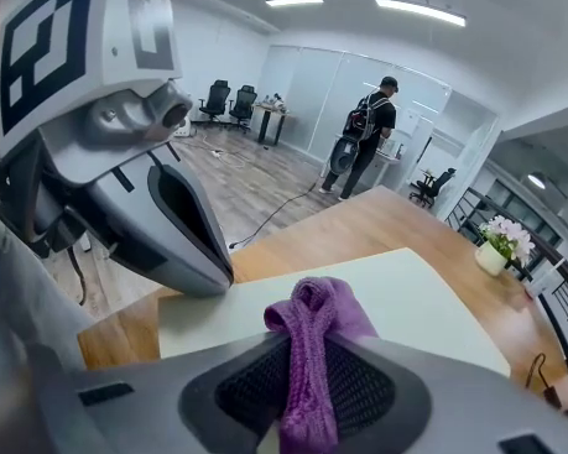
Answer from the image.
the spot at column 175, row 179 distance to camera (cm): 12.0
the spot at column 193, row 231 distance to camera (cm): 13.9
the spot at column 437, row 246 distance to camera (cm): 42.0
the spot at column 261, row 99 distance to camera (cm): 403.8
the spot at column 173, row 115 distance to camera (cm): 9.8
the spot at column 281, row 121 distance to camera (cm): 374.4
estimated depth of the spot at column 245, row 131 (cm): 431.6
the spot at column 193, row 231 to the spot at column 437, row 246 dist (cm): 57.8
